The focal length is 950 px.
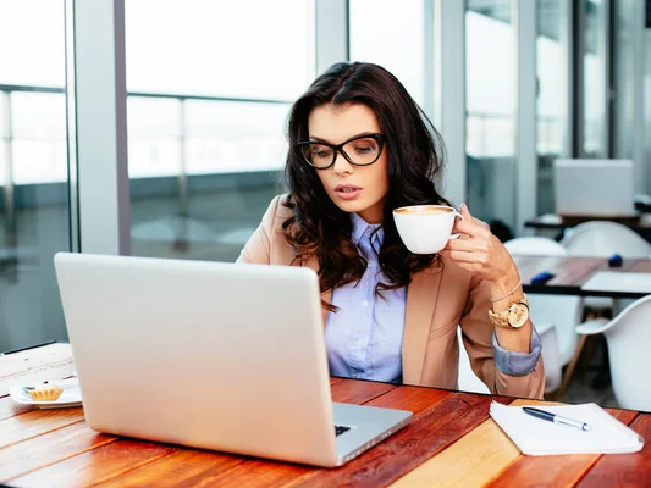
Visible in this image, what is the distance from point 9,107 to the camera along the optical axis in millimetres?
2664

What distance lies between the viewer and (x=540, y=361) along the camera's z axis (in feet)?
6.55

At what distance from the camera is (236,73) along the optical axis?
384cm

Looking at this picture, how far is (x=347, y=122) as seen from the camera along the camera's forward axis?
79.1 inches

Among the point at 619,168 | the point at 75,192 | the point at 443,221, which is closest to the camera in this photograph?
the point at 443,221

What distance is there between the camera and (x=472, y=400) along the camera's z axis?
1.74 meters

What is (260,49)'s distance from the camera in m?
3.90

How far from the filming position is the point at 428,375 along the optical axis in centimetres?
203

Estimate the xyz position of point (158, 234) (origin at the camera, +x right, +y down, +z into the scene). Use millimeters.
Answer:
(-629, -34, 3566)

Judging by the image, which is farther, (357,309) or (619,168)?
(619,168)

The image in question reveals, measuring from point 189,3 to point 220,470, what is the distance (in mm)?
2432

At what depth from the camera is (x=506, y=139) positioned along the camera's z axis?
701 centimetres

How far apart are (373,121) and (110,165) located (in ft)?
3.49

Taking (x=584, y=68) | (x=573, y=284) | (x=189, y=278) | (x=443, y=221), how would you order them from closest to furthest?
(x=189, y=278), (x=443, y=221), (x=573, y=284), (x=584, y=68)

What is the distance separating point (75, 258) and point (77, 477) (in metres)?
0.32

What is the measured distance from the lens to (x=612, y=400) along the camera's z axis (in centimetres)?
450

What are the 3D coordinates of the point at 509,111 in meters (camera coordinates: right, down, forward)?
(1.37, -0.98, 7.02)

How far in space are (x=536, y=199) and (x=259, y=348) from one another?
6422mm

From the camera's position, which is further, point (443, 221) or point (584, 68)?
point (584, 68)

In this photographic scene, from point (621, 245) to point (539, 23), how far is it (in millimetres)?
3049

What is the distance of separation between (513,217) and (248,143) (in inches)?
143

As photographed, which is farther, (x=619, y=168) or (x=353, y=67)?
(x=619, y=168)

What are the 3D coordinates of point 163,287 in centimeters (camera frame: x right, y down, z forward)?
(-23, 6, 135)
